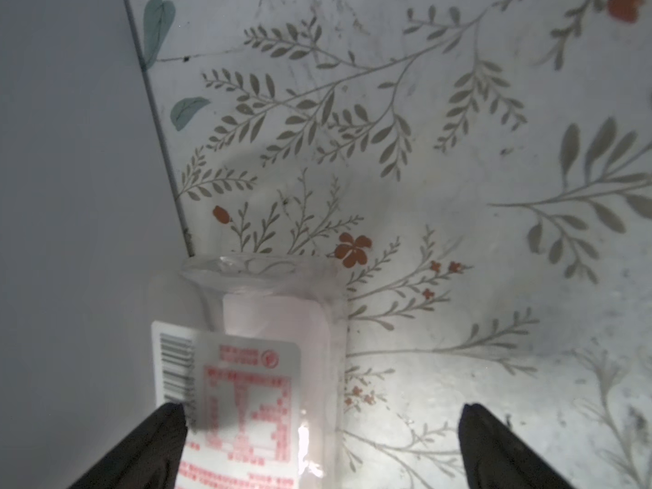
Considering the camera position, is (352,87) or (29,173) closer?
(29,173)

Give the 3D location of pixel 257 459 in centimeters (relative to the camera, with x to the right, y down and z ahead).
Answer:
(-2.1, 6.1, 9.4)

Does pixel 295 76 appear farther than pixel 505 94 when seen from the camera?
Yes

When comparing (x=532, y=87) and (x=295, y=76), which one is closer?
(x=532, y=87)

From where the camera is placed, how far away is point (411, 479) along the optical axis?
0.415ft

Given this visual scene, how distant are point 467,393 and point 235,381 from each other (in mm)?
85

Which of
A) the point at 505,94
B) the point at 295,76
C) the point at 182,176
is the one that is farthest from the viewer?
the point at 182,176

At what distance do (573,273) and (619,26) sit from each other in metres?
0.070

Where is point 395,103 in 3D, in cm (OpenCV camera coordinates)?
(2.6, -4.9, 11.3)

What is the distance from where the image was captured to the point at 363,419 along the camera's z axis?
131mm

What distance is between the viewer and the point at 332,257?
0.418 ft

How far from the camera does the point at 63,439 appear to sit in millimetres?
86

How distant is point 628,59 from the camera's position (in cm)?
9.2

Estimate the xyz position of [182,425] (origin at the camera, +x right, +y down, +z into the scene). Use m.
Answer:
(-0.044, 0.052, 0.094)

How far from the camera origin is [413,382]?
122 millimetres

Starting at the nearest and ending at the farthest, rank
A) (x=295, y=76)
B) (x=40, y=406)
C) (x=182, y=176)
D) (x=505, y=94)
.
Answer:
1. (x=40, y=406)
2. (x=505, y=94)
3. (x=295, y=76)
4. (x=182, y=176)

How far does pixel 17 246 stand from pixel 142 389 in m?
0.059

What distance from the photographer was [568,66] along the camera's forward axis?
0.096m

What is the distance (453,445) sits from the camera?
0.120m

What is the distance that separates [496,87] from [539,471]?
0.102m

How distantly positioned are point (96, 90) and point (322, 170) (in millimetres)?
92

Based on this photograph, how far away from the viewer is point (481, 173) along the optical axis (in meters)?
0.107

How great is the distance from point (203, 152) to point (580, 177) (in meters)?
0.145
